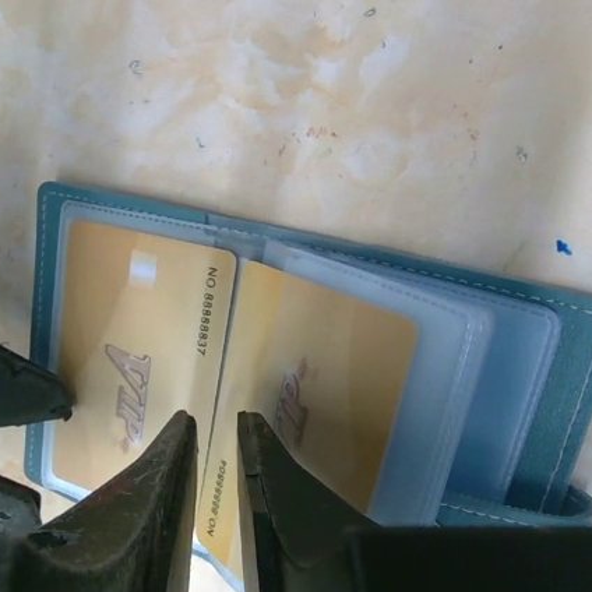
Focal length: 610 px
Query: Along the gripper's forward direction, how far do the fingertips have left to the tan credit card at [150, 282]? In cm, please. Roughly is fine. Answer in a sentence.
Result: The gripper's remaining advance to be level with the tan credit card at [150, 282] is 4 centimeters.
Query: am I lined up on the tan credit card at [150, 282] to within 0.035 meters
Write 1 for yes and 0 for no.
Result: 1
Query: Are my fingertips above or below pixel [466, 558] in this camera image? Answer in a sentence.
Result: The fingertips appear above pixel [466, 558] in the camera image.
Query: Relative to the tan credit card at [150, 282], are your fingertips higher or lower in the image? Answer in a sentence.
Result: In the image, the fingertips appear lower than the tan credit card at [150, 282].
